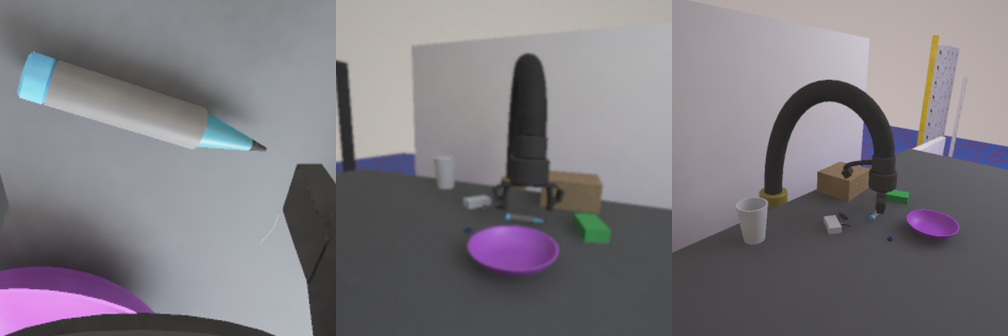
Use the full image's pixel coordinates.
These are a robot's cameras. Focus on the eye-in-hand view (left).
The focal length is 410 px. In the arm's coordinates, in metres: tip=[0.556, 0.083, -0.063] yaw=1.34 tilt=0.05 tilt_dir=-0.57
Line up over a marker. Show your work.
Marker: pixel (126, 106)
Going straight down, the gripper lands at: (149, 117)
Gap right in the image ≈ -0.007 m
Gap up in the image ≈ 0.016 m
Image right, in the arm's axes = (cos(yaw), sin(yaw)) = (cos(1.34), sin(1.34)) = (0.229, 0.973)
Image up, in the arm's axes = (-sin(yaw), cos(yaw)) = (-0.973, 0.229)
Move = gap right × image right + gap up × image up = -0.007 × (0.229, 0.973) + 0.016 × (-0.973, 0.229) = (-0.017, -0.003) m
Goal = tip + move = (0.556, 0.083) + (-0.017, -0.003) = (0.539, 0.080) m
Length of the move = √((-0.017)² + (-0.003)²) = 0.017 m
Lined up already (within 0.02 m)? 0.017 < 0.02, so yes
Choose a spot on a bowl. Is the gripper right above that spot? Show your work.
Bowl: pixel (46, 307)
Going straight down, the gripper lands at: (149, 117)
Gap right in the image ≈ -0.057 m
Gap up in the image ≈ -0.142 m
Image right, in the arm's axes = (cos(yaw), sin(yaw)) = (cos(1.34), sin(1.34)) = (0.229, 0.973)
Image up, in the arm's axes = (-sin(yaw), cos(yaw)) = (-0.973, 0.229)
Move = gap right × image right + gap up × image up = -0.057 × (0.229, 0.973) + (-0.142) × (-0.973, 0.229) = (0.125, -0.088) m
Goal = tip + move = (0.556, 0.083) + (0.125, -0.088) = (0.681, -0.005) m
Length of the move = √(0.125² + (-0.088)²) = 0.153 m
Lined up (within 0.02 m)? 0.153 ≥ 0.02, so no
